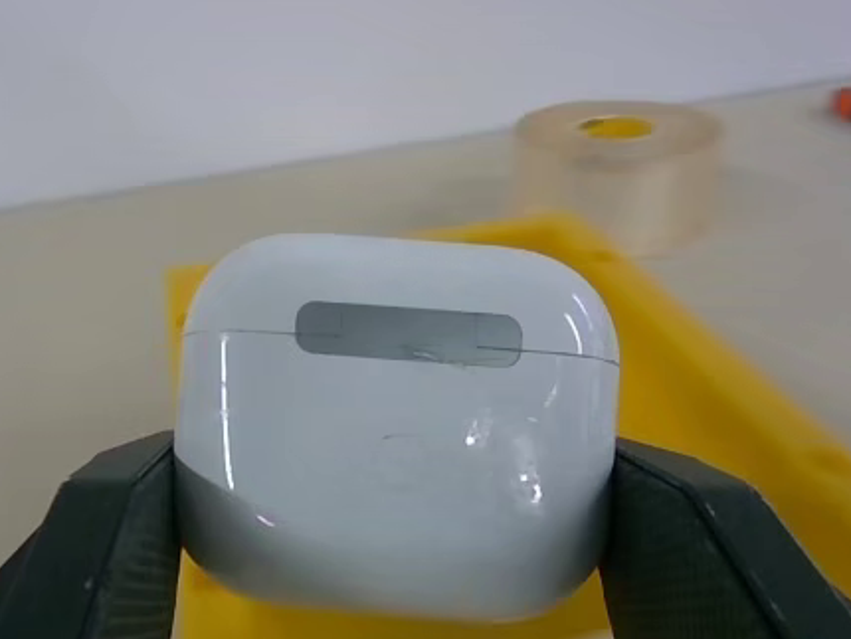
**Question:** For a two-finger grasp, how wide is the small glossy white rounded case? [cm] A rough figure will do. Digits only.
**Answer:** 5

